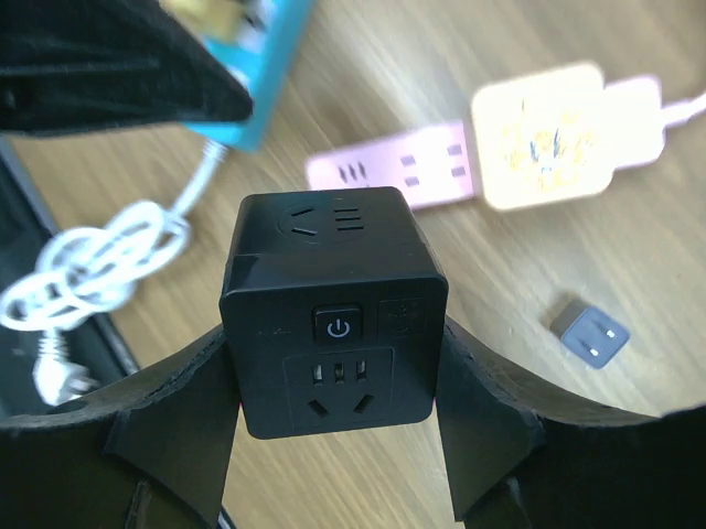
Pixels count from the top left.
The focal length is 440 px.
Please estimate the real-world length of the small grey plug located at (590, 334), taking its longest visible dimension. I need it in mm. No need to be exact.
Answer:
~39 millimeters
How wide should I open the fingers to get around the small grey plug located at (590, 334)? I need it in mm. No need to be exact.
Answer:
~27 millimeters
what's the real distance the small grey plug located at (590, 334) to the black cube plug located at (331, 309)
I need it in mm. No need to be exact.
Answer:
~186 millimeters
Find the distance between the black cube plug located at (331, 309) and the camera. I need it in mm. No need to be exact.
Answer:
~110 millimeters
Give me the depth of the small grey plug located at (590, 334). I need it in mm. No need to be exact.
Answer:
~236 millimeters
